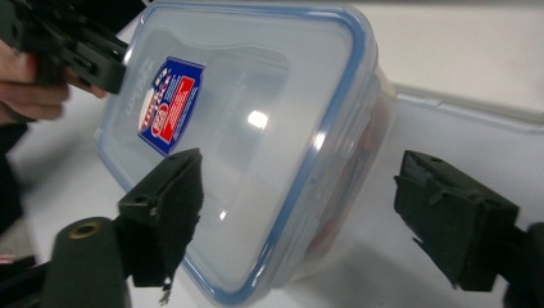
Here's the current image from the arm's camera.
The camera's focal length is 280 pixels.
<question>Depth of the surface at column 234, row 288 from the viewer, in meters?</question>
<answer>0.116 meters.</answer>
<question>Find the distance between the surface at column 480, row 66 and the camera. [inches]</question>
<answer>6.6 inches.</answer>
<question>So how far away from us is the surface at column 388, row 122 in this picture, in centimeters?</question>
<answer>18.8 centimeters.</answer>
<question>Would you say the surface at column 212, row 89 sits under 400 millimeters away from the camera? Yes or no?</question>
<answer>Yes.</answer>
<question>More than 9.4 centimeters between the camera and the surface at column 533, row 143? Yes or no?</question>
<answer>Yes.</answer>
